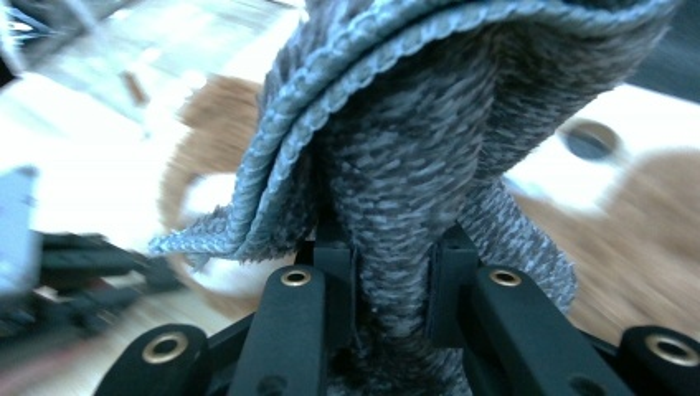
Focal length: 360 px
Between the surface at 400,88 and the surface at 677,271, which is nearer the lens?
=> the surface at 400,88
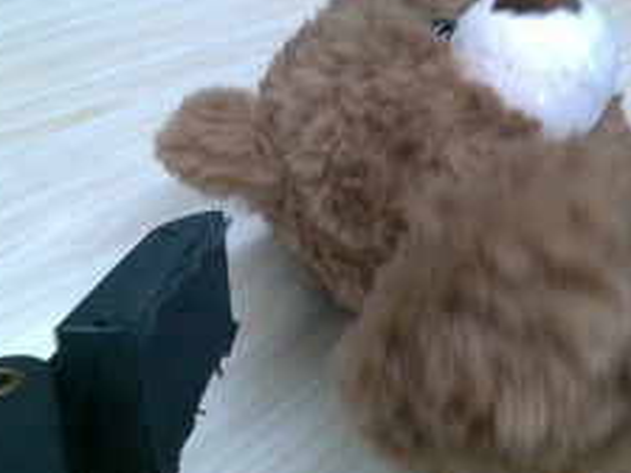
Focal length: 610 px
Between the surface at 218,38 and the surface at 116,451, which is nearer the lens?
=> the surface at 116,451
